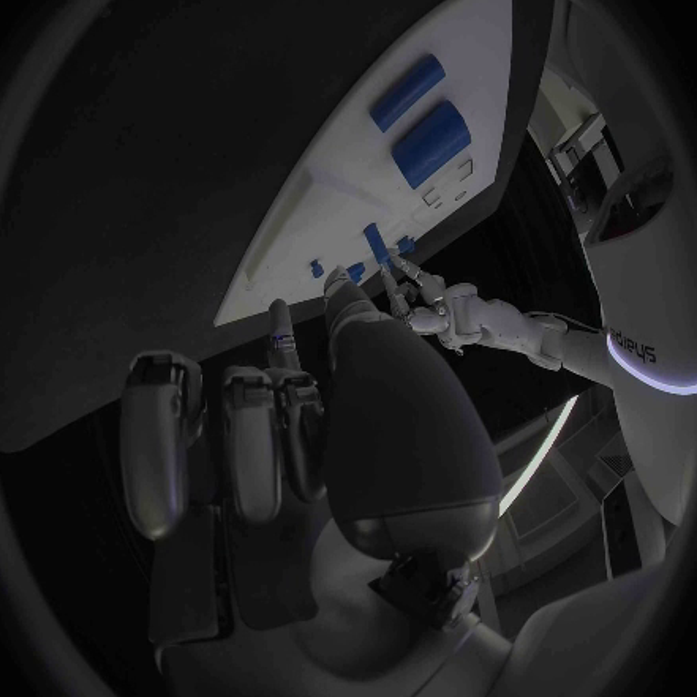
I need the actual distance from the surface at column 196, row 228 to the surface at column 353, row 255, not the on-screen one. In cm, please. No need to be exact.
23
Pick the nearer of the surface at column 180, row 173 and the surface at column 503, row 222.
surface at column 180, row 173
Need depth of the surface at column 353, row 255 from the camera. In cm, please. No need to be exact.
31
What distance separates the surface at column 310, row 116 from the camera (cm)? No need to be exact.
8
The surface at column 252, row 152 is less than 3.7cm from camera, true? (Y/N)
N.
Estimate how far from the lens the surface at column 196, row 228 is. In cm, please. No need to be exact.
11
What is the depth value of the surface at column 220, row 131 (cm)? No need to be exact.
7
